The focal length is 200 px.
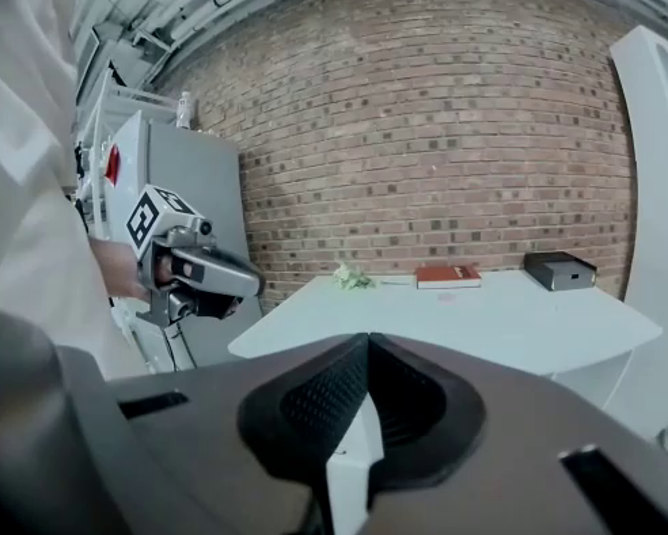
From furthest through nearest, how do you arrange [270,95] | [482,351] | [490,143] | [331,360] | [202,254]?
[270,95]
[490,143]
[482,351]
[202,254]
[331,360]

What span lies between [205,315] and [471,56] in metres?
1.268

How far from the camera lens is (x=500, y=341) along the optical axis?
0.386 meters

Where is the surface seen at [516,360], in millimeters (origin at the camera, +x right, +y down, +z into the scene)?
(371, 216, 318)

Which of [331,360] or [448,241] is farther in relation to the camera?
[448,241]

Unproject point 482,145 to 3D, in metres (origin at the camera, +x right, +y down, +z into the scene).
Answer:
(0.610, -0.501, 0.618)

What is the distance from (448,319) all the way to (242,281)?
0.549 m

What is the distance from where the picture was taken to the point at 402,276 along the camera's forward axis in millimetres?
910

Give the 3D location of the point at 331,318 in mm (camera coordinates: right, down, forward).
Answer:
(-9, 164, 668)

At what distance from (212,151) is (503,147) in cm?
133.1

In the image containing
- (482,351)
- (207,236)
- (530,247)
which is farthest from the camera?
(530,247)

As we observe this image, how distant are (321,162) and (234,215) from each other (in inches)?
20.91

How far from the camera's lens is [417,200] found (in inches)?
31.53

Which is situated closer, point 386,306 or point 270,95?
point 386,306

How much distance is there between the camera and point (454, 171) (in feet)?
2.304

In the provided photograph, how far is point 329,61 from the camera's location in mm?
728

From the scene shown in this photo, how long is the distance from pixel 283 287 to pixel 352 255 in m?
0.476

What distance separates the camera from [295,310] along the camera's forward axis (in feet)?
2.479

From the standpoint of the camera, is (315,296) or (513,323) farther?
(315,296)

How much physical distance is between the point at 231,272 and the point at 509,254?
40.09 inches

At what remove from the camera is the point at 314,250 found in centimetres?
106.6

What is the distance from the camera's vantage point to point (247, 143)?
1032mm

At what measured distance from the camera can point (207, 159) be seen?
830 millimetres
